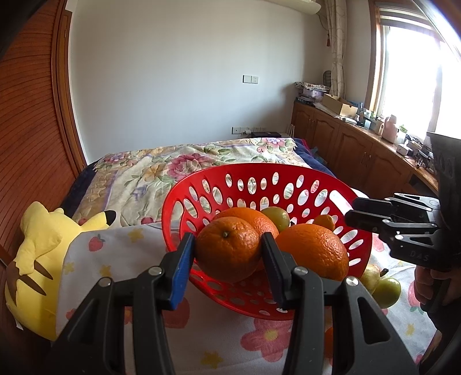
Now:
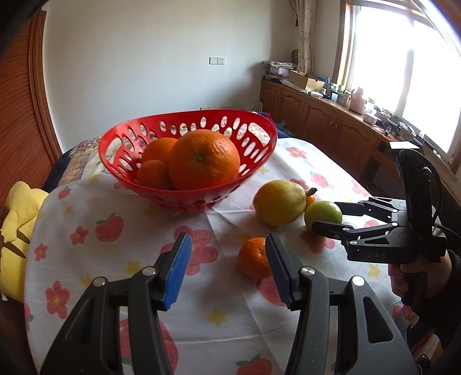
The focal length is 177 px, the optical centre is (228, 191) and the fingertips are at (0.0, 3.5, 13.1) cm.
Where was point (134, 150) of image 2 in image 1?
[197, 216]
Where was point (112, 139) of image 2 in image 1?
[174, 205]
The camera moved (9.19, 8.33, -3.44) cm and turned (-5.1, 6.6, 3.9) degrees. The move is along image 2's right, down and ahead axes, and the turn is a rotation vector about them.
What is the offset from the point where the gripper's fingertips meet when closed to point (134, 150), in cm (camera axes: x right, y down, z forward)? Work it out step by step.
Match in image 1: (197, 216)
Lens distortion: too large to triangulate
Depth ≈ 26.1 cm
Right of the camera ≈ -15.7 cm
Down from the camera ≈ -6.8 cm
From the fingertips = (right, down, depth) − fingertips = (-15.7, -6.8, 26.1) − (0.0, 3.5, 13.1) = (-15.7, -10.3, 13.0) cm
If I closed now, would that point be between the fingertips? no
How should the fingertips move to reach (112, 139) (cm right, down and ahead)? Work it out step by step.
Match in image 1: (174, 205)
Lens distortion: too large to triangulate
Depth ≈ 21.6 cm
Right of the camera ≈ -17.4 cm
Down from the camera ≈ -7.7 cm
From the fingertips = (right, down, depth) − fingertips = (-17.4, -7.7, 21.6) − (0.0, 3.5, 13.1) = (-17.4, -11.2, 8.5) cm
If I closed now, would that point be between the fingertips? no
